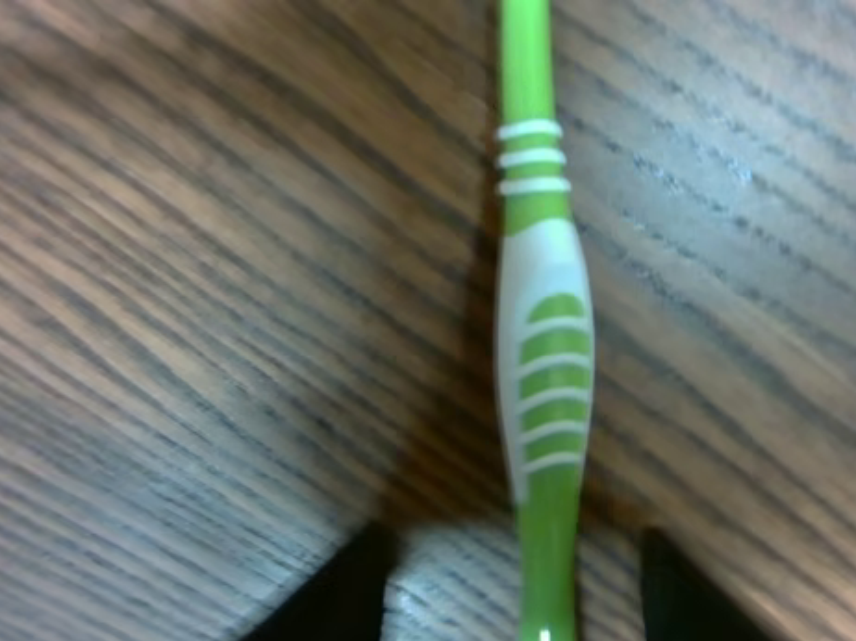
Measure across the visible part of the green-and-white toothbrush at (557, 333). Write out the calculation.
Physical span ≈ 1.3 cm
Endpoints: (497, 333), (593, 333)
Apparent span = 593 − 497 = 96 px
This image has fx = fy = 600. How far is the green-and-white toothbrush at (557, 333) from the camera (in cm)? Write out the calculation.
Depth = focal length × physical span / apparent span = 600 × 1.3 / 96 = 8.1 cm
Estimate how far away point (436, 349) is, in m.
0.090
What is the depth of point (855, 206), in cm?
8.7
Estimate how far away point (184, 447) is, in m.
0.093
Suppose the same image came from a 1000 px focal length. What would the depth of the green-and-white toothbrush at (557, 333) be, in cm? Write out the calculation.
Depth = focal length × physical span / apparent span = 1000 × 1.3 / 96 = 13.5 cm
